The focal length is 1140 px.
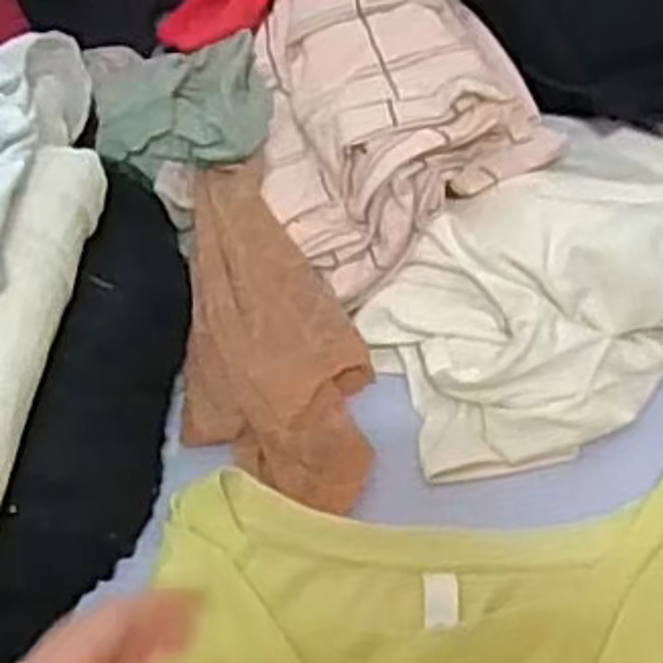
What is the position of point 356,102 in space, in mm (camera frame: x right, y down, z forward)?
(13, -118, 596)

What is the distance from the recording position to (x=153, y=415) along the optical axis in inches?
22.26

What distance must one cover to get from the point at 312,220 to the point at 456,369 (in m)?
0.109

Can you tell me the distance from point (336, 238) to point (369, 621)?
0.198 metres

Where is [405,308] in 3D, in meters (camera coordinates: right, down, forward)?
(0.039, -0.012, 0.607)

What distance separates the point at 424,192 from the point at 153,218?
14.0cm

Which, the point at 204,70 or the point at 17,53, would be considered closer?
the point at 17,53

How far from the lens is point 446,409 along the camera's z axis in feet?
1.946

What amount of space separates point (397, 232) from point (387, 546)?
16.0cm

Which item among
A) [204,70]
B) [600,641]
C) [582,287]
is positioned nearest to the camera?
[600,641]

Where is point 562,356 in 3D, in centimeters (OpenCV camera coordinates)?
(11.5, 1.3, 58.3)

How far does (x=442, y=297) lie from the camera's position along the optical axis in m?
0.602

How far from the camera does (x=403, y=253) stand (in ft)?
1.945

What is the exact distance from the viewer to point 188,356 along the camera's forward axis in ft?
1.976

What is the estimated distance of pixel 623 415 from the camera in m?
0.576

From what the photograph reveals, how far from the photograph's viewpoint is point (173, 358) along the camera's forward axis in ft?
1.936

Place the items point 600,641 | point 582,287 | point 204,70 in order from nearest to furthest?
1. point 600,641
2. point 582,287
3. point 204,70

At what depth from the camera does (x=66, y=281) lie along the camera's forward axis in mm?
519

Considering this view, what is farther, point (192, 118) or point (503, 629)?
point (192, 118)

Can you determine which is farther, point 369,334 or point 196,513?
point 369,334

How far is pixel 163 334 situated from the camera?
1.917 ft

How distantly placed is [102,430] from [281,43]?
0.840 feet

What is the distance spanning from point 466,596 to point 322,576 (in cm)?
6.7
